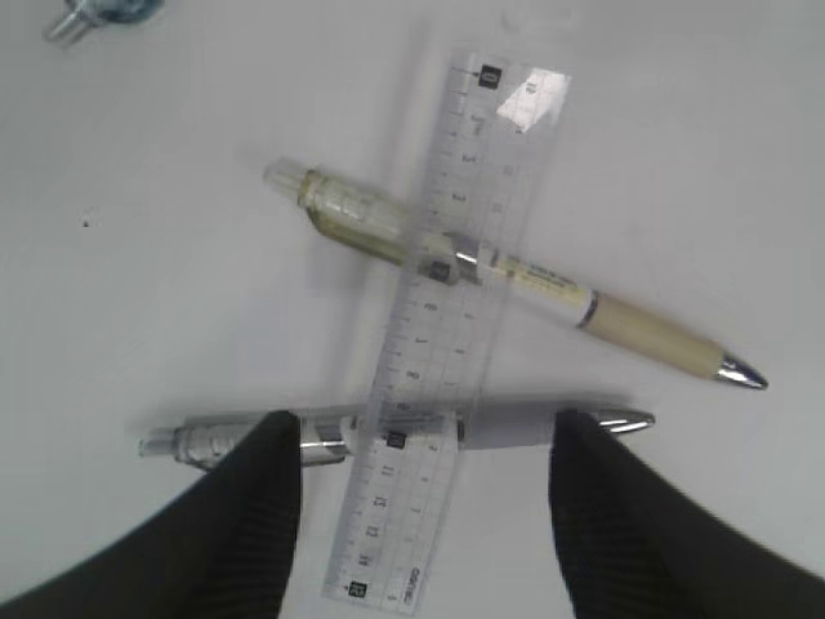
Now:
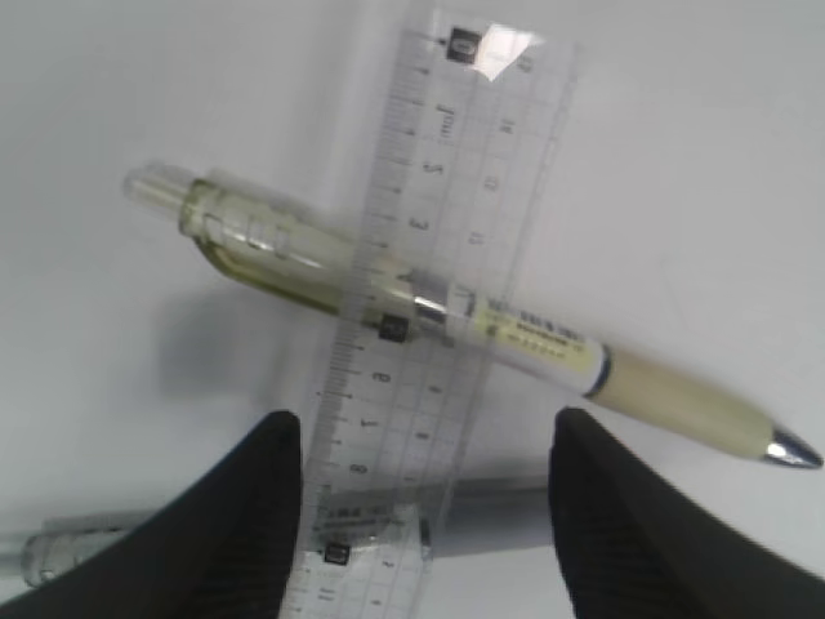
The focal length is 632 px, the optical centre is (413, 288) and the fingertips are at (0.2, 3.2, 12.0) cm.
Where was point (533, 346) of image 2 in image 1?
[539, 286]
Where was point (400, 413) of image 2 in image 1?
[444, 334]
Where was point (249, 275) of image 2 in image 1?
[342, 236]
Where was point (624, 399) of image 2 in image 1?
[607, 328]
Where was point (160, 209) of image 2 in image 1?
[286, 190]
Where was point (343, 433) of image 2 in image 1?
[402, 348]
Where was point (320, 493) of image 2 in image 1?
[385, 391]
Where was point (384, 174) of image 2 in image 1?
[436, 163]
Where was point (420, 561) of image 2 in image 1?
[457, 449]
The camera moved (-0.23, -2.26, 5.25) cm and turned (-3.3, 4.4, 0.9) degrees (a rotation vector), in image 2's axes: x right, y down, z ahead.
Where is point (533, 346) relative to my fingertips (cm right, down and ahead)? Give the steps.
Same point in image 1: (539, 286)
Lens distortion: small
Without the rotation = (539, 286) rotated by (3.3, -4.4, -0.9) degrees = (489, 248)
Disparity in y = 248 - 346 = -98 px
Pixels from centre = 248 - 288 = -40 px
Depth = (focal length · move down - pixels from centre · move ahead) / disparity = (632 · (-2.26) - (-40) · 5.25) / (-98) = (-1428.32 - (-210)) / (-98) = -1218.32 / (-98) = 12.4 cm
Right of the camera = (x - centre x) · depth / focal length = (533 - 413) · 12.4 / 632 = 2.4 cm
Down from the camera = (y - centre y) · depth / focal length = (346 - 288) · 12.4 / 632 = 1.1 cm
From the fingertips = (right, down, depth) - fingertips = (2.4, 1.1, 12.4) - (0.2, 3.2, 12.0) = (2.2, -2.1, 0.4) cm
If I closed now, would that point be between the fingertips? no
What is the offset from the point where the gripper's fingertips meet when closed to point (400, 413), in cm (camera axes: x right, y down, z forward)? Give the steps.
Same point in image 1: (444, 334)
Lens distortion: small
Without the rotation = (444, 334) rotated by (3.3, -4.4, -0.9) degrees = (396, 297)
Disparity in y = 297 - 413 = -116 px
Pixels from centre = 297 - 288 = 9 px
Depth = (focal length · move down - pixels from centre · move ahead) / disparity = (632 · (-2.26) - 9 · 5.25) / (-116) = (-1428.32 - 47.25) / (-116) = -1475.57 / (-116) = 12.7 cm
Right of the camera = (x - centre x) · depth / focal length = (400 - 413) · 12.7 / 632 = -0.3 cm
Down from the camera = (y - centre y) · depth / focal length = (413 - 288) · 12.7 / 632 = 2.5 cm
From the fingertips = (right, down, depth) - fingertips = (-0.3, 2.5, 12.7) - (0.2, 3.2, 12.0) = (-0.5, -0.7, 0.7) cm
If I closed now, would that point be between the fingertips? maybe
